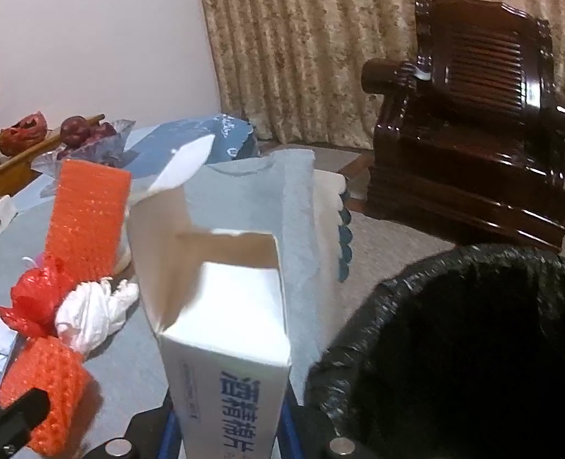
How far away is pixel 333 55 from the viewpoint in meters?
1.916

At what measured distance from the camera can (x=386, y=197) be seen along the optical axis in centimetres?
127.7

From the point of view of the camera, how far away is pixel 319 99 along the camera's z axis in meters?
2.127

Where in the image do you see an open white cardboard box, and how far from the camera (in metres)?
(229, 357), 0.069 metres

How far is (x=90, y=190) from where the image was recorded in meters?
0.246

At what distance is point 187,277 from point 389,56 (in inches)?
81.93

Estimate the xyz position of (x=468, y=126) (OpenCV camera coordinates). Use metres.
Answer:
(0.878, -0.519, 1.365)

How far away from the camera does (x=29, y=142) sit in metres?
1.139

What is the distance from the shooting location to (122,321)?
0.248m

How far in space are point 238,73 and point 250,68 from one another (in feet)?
0.412

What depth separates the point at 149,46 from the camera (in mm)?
1897

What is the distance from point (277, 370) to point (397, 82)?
1228 millimetres

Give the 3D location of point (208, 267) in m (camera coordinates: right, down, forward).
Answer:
(-0.018, 0.009, 0.080)

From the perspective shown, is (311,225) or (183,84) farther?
(183,84)

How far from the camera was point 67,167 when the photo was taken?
0.238m

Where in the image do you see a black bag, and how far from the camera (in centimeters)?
[504, 362], 24.9 centimeters

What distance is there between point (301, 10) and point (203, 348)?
2.295m

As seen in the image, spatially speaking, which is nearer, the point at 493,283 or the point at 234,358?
the point at 234,358

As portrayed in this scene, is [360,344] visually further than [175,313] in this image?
Yes
